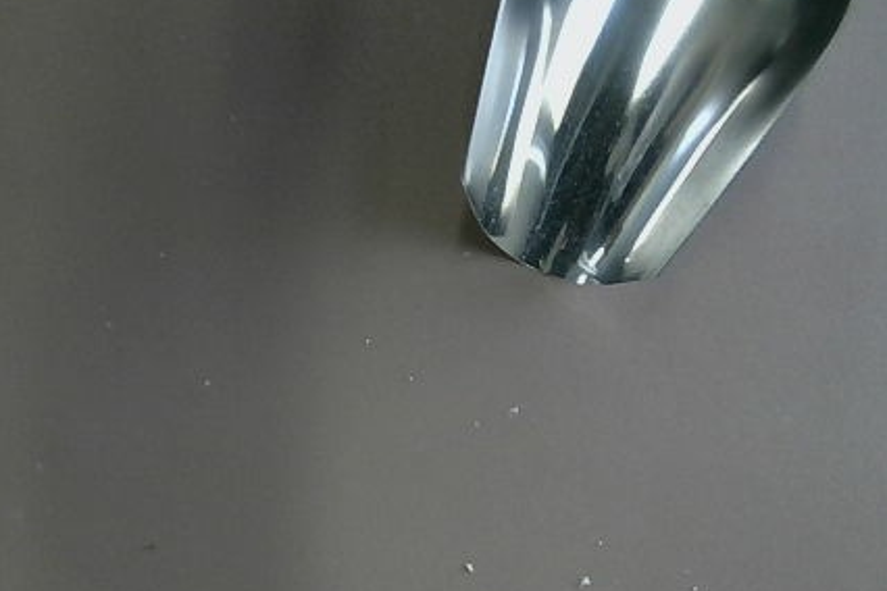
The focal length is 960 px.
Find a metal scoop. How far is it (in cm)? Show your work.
Position in the image: (669, 11)
Opposite edges: (493, 35), (788, 99)
Apparent size = sqrt((788 - 493)^2 + (99 - 35)^2) = 302 px
True size ≈ 9.0 cm
Depth = focal length * true size / apparent size = 960 * 9.0 / 302 = 28.6 cm
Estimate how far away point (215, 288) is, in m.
0.312
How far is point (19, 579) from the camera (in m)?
0.317
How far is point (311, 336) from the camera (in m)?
0.315
